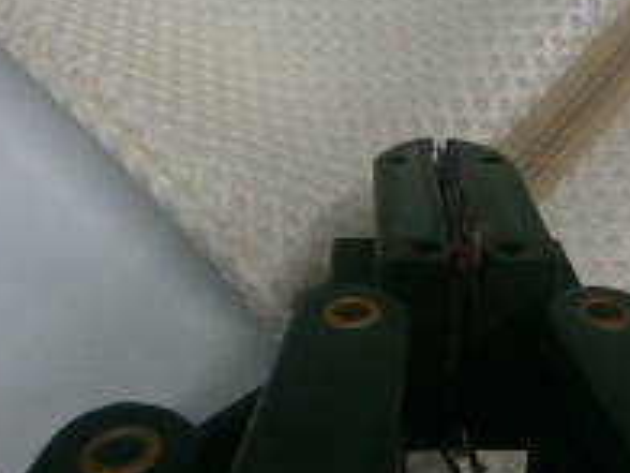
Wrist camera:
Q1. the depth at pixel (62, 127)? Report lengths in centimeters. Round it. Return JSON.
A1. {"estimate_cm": 13}

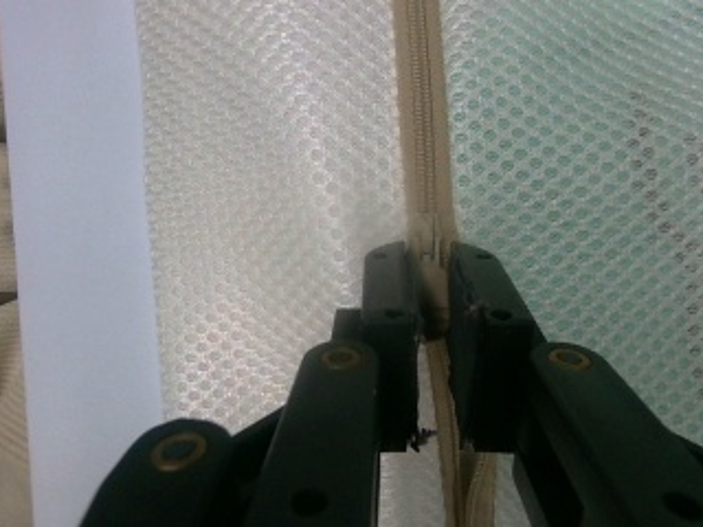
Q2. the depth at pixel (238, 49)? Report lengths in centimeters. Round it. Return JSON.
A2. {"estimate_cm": 14}

